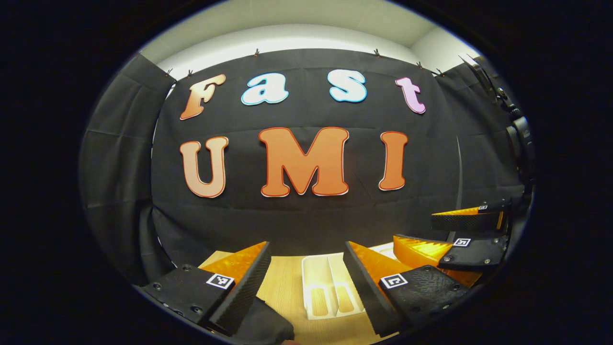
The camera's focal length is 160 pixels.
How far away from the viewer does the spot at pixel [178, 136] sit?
62.6 cm.
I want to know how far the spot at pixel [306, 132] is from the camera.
61.7 cm.
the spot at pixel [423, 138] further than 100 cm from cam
No.
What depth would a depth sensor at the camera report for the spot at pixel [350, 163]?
63.2 cm.
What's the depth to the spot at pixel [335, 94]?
60.5 cm.
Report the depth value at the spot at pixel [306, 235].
66.9 cm.
